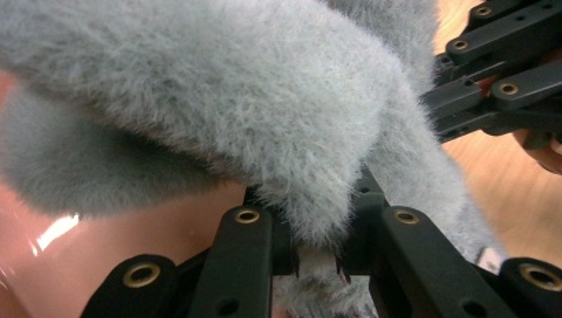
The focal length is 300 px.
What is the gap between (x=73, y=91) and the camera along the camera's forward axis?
0.069 meters

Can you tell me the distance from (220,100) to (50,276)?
0.555 feet

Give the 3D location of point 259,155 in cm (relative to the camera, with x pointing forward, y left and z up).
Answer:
(7.8, 0.6, 0.1)

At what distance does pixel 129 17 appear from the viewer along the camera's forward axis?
0.232 ft

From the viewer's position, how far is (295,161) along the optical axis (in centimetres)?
7.8

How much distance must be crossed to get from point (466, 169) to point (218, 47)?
317mm

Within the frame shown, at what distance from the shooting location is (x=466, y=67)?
13.2 cm

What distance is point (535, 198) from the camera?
12.72 inches

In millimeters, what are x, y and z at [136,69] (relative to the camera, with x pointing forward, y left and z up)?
(71, 35, 22)

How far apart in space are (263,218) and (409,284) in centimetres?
3.5

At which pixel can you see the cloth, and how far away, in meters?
(217, 99), 0.075 meters

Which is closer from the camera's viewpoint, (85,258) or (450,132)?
(450,132)

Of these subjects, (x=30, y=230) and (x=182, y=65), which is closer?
(x=182, y=65)

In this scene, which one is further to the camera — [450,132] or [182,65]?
[450,132]

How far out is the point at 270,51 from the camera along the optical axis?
3.09 inches

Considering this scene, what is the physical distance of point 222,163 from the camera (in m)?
0.079

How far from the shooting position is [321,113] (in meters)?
0.081

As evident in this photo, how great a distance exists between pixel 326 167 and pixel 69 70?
6.6cm
